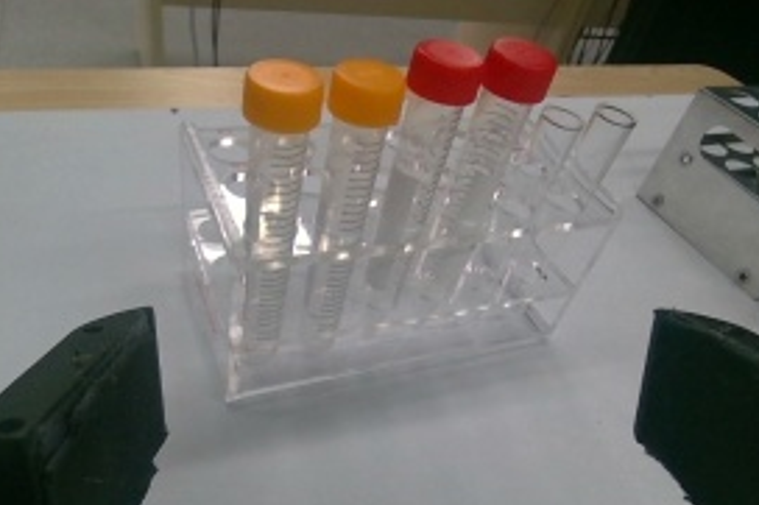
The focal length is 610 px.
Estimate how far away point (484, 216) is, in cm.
21.5
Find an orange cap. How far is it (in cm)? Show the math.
Pixel: (283, 82)
Endpoints: (244, 96), (322, 96)
Size in the image = 322 − 244 = 78 px
Real size ≈ 2.0 cm
Distance from the camera = focal length × real size ÷ size in the image = 610 × 2.0 ÷ 78 = 15.6 cm
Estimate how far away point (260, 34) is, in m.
2.217
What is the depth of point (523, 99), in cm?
17.8
